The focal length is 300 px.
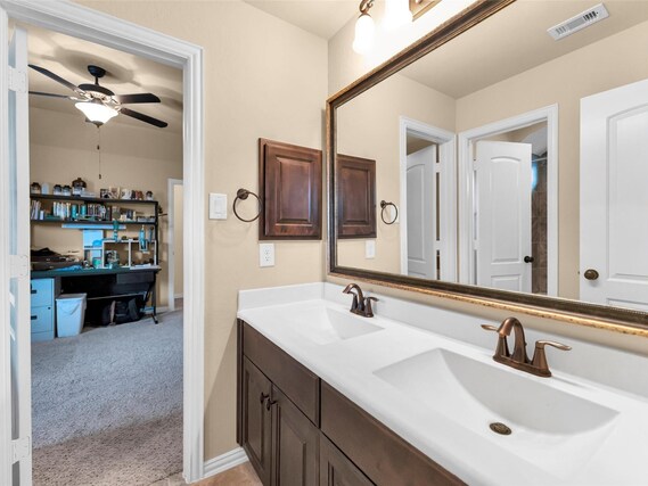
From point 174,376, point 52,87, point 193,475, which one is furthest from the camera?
point 52,87

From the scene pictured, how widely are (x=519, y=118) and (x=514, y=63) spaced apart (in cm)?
19

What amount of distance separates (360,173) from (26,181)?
1.48m

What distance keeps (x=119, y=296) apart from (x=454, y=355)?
4.53 m

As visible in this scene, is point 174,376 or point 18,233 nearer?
point 18,233

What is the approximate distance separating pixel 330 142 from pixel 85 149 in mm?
4264

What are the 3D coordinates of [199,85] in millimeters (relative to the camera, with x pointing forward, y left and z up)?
(1491, 594, 758)

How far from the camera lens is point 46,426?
1.99 metres

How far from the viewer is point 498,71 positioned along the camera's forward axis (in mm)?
1022

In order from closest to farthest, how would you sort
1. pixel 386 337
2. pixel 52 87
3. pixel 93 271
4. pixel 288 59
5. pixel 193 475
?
pixel 386 337 → pixel 193 475 → pixel 288 59 → pixel 52 87 → pixel 93 271

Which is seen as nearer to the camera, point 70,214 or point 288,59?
point 288,59

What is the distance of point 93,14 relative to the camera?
1.28 metres

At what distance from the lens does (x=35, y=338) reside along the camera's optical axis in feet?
11.6

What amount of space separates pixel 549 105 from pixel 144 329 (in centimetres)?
450

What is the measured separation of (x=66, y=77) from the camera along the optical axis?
123 inches

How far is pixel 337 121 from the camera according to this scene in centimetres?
177

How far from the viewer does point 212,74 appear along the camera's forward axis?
5.06 ft

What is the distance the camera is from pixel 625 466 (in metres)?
0.49

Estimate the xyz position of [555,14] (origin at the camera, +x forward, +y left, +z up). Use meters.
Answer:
(0.86, -0.68, 0.67)

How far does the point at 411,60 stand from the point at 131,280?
438 cm

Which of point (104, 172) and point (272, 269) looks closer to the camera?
point (272, 269)

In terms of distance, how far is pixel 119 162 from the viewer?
4.56 meters

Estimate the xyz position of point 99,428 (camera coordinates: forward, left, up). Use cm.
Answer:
(196, 139, -116)
